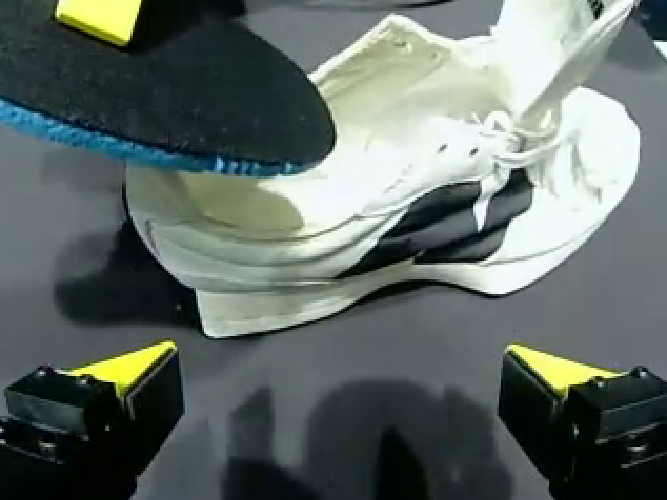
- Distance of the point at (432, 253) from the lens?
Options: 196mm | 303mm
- 196mm
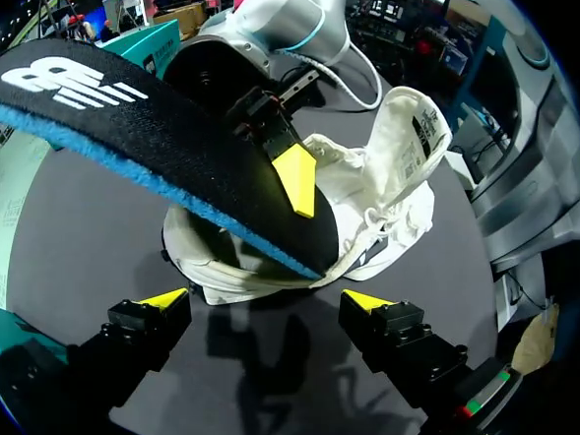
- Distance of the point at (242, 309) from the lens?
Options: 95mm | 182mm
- 182mm
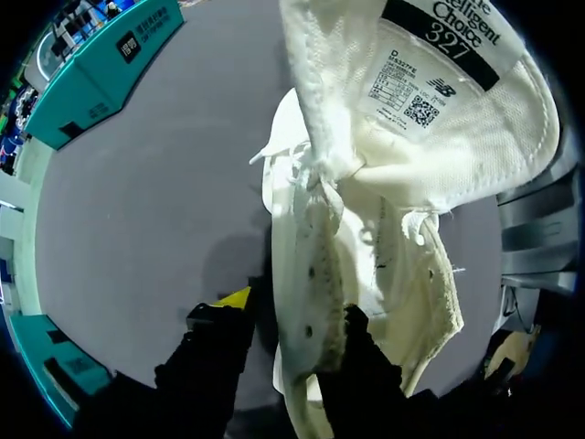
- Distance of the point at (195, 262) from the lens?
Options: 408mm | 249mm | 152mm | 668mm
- 152mm
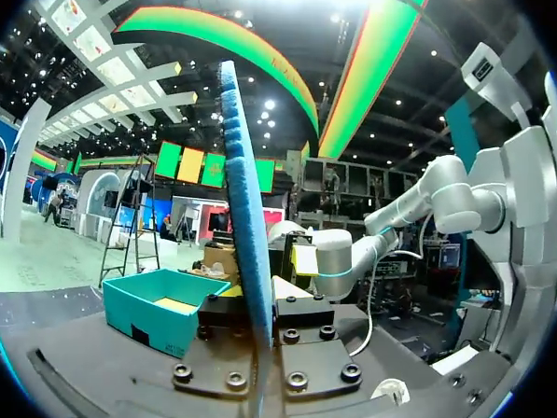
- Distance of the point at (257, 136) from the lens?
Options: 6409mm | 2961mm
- 6409mm
